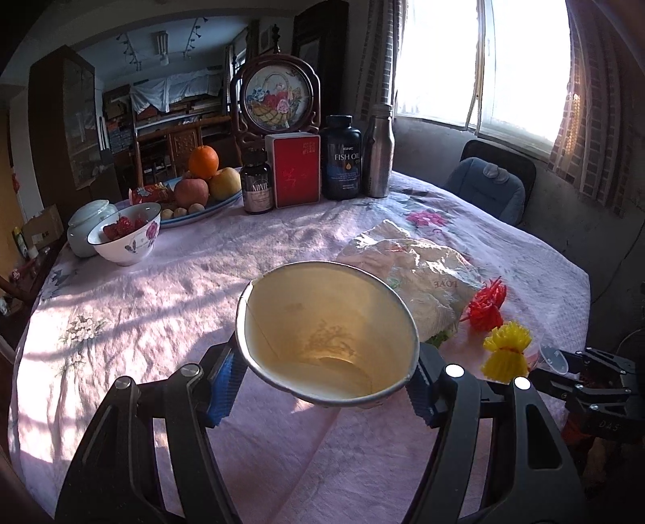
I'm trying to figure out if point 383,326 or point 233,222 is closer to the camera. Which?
point 383,326
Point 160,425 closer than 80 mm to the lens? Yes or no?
No
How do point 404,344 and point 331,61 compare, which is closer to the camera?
point 404,344
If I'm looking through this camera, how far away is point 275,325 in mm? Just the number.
112
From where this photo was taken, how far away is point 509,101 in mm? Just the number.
747
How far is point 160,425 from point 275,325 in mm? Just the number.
159
